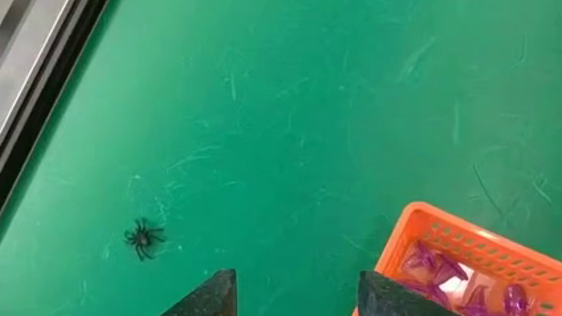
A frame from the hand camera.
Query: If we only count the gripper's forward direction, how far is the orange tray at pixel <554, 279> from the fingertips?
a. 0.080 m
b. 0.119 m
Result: b.
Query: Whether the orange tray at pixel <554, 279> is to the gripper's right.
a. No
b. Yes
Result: b.
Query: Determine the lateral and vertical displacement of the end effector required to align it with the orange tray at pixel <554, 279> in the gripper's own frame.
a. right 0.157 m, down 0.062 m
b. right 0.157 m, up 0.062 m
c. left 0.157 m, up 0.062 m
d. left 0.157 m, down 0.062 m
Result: a.
